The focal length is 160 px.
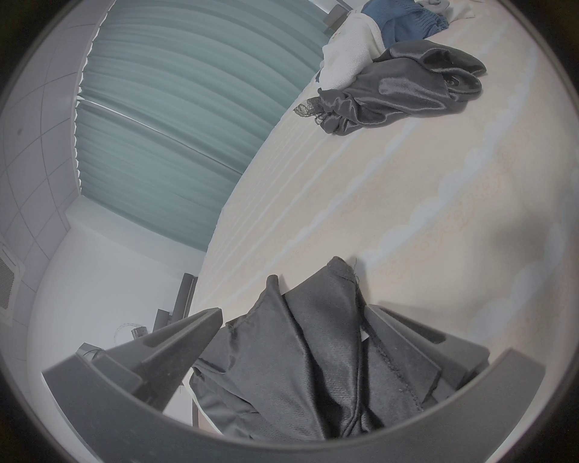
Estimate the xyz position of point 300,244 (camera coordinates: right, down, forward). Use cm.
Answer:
(1.4, 1.5, 19.2)

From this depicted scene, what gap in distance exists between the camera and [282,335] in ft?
0.44

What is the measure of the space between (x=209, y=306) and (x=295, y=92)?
1.61 m

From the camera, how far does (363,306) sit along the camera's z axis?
3.83 inches

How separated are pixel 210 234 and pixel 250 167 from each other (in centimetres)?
155.7

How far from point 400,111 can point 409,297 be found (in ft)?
0.57

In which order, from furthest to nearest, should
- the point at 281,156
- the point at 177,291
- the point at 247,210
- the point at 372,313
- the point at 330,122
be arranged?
the point at 177,291 → the point at 247,210 → the point at 281,156 → the point at 330,122 → the point at 372,313

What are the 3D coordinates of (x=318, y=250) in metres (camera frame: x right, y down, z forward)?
(0.031, 0.019, 0.163)

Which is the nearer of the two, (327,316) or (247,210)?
(327,316)

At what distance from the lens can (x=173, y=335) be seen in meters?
0.05

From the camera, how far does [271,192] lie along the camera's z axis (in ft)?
1.21

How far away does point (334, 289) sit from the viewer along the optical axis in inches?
4.45

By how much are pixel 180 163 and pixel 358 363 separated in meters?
1.97

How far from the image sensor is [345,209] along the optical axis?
0.15 m

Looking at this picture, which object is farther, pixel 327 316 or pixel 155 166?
pixel 155 166

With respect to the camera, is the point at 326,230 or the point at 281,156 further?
the point at 281,156

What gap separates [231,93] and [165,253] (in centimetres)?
228.9

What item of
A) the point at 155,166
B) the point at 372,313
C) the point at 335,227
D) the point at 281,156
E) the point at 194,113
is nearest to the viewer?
the point at 372,313

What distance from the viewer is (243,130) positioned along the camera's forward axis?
1.27 m

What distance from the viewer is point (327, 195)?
0.18m

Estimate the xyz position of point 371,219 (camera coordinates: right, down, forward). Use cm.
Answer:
(6.9, -1.0, 12.4)

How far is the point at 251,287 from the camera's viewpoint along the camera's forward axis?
258mm

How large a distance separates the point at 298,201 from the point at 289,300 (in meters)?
0.15
